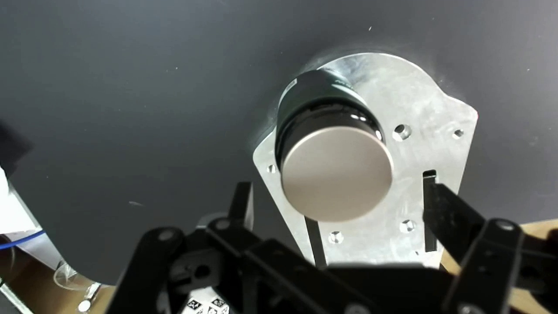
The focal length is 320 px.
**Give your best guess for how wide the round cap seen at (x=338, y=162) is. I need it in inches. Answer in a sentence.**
The span of the round cap seen at (x=338, y=162) from edge to edge is 2in.

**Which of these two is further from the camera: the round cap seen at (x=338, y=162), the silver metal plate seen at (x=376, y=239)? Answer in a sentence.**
Depth comparison of the round cap seen at (x=338, y=162) and the silver metal plate seen at (x=376, y=239): the farther is the silver metal plate.

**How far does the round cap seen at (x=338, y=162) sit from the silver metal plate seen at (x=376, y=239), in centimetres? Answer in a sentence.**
A straight line from the silver metal plate seen at (x=376, y=239) to the round cap seen at (x=338, y=162) would be 19cm long.

